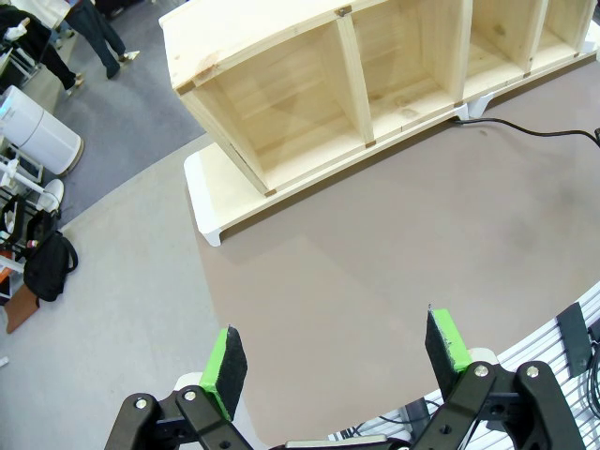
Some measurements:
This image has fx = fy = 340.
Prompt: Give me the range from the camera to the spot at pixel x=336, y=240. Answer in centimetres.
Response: 58.7 centimetres

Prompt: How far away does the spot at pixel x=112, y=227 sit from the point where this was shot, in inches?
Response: 73.6 inches

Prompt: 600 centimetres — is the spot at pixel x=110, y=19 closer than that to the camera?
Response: Yes

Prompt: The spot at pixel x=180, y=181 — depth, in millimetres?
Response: 1815 millimetres

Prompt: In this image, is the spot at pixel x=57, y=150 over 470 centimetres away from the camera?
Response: No

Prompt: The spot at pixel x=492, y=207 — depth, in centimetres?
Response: 52.5 centimetres

